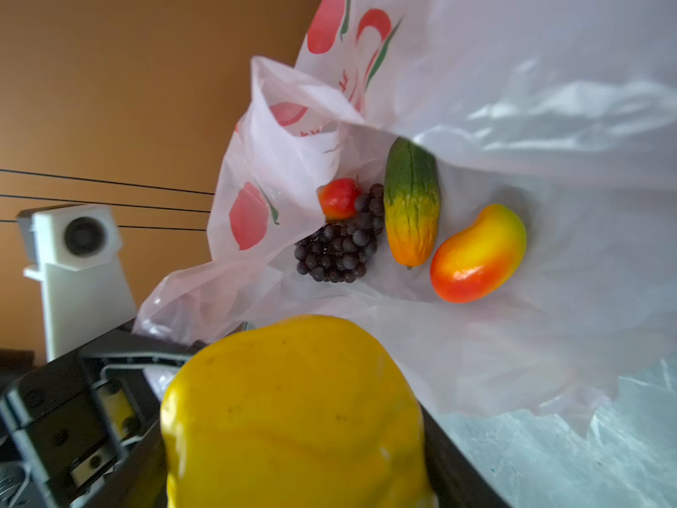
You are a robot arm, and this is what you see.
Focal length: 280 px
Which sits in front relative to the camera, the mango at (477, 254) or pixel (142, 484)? pixel (142, 484)
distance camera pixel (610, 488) approximately 8.2 inches
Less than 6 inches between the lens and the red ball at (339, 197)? no
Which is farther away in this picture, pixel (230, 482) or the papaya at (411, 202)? the papaya at (411, 202)
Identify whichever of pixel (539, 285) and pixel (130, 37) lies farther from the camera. pixel (130, 37)
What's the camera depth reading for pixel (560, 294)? approximately 8.9 inches
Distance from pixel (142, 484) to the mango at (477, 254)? approximately 8.9 inches
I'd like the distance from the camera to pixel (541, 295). approximately 9.2 inches
